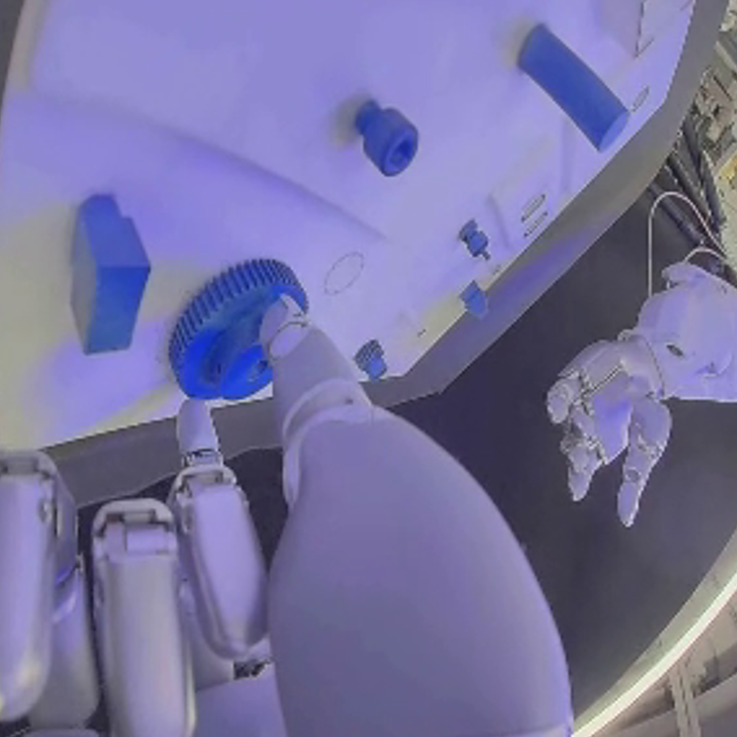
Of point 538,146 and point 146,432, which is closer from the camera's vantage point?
point 146,432

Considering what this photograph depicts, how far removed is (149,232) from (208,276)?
0.030 meters

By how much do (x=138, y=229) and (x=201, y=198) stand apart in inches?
0.74

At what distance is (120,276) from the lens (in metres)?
0.059

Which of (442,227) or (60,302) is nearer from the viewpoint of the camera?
(60,302)

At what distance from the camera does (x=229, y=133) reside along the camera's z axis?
69mm

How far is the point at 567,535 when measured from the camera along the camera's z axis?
97.1 centimetres

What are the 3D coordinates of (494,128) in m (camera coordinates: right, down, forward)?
(0.058, -0.087, 0.146)

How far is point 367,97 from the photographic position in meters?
0.087

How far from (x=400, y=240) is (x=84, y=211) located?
0.449 feet

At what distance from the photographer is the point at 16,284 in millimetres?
58

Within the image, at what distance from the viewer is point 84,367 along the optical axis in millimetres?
94

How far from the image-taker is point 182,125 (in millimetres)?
60

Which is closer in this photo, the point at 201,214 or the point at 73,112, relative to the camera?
the point at 73,112

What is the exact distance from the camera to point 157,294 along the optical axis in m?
0.100

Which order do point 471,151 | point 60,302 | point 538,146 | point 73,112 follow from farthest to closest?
point 538,146
point 471,151
point 60,302
point 73,112

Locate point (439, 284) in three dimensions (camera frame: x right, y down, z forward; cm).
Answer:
(5.5, -5.2, 27.0)

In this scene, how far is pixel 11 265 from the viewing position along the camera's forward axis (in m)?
0.055

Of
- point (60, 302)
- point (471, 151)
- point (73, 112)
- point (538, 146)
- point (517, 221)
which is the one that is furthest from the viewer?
point (517, 221)

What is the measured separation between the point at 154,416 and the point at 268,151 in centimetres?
11.5

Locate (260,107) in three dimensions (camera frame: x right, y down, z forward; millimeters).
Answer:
(-21, -47, 69)

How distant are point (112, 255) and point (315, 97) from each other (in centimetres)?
5.4

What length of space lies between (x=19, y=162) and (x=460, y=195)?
18.5 centimetres
